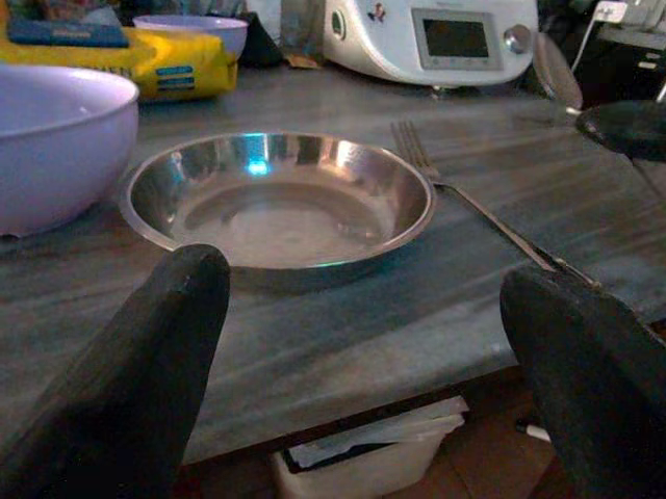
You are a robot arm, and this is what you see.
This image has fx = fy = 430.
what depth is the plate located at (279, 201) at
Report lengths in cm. 25.0cm
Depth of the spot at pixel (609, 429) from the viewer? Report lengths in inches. 2.5in
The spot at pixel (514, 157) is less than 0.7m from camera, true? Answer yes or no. yes
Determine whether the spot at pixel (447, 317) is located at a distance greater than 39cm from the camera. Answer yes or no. no
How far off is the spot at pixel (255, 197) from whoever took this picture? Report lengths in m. 0.250m
